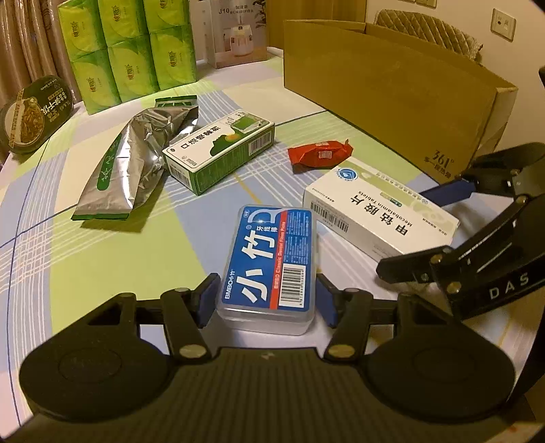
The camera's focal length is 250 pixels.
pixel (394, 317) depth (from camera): 8.0 cm
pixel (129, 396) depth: 4.0 cm
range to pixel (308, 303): 12.2 cm
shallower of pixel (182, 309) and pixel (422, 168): pixel (182, 309)
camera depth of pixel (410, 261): 12.7 cm
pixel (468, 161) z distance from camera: 18.8 cm
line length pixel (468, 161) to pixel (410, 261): 15.4 cm
